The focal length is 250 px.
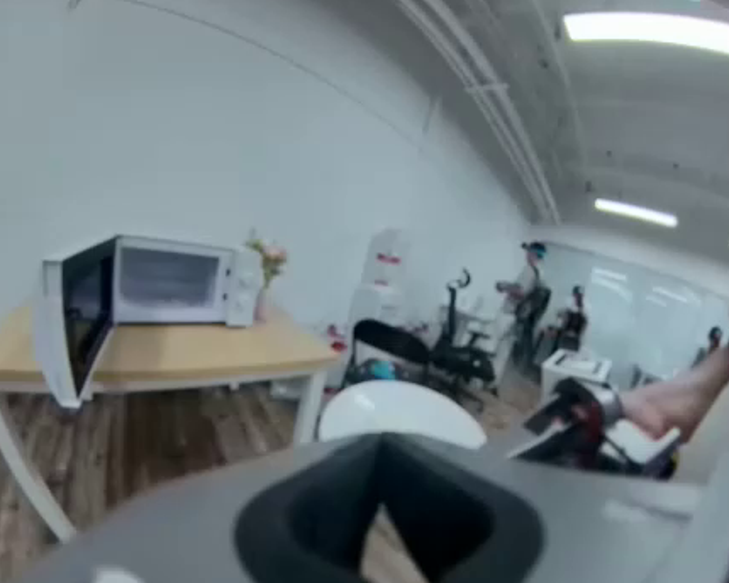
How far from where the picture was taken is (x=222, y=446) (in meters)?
1.046

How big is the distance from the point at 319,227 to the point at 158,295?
120.0 cm

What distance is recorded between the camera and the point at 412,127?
198.8 cm

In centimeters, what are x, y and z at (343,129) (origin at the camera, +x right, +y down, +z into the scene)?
(-15.3, -111.6, 161.1)

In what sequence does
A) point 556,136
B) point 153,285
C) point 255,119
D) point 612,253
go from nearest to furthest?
point 153,285, point 255,119, point 556,136, point 612,253

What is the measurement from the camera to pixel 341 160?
1675 millimetres

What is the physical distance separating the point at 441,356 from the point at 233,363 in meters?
1.713

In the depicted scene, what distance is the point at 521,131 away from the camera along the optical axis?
2.069 metres

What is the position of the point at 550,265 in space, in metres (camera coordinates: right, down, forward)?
(3.523, -0.544, 4.198)

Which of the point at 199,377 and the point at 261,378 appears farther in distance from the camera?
the point at 261,378

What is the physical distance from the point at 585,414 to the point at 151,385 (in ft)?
2.418

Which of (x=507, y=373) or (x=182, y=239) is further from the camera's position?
(x=507, y=373)

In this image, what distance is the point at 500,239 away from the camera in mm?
3618

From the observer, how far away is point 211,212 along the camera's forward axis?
1.263m

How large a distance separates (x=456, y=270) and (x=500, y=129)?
1.648 meters

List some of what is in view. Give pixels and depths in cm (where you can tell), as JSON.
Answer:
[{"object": "microwave", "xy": [163, 287], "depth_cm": 63.7}, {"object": "plate", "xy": [400, 412]}]

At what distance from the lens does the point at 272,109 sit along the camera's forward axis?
1.293m

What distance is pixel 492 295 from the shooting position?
3.918 m
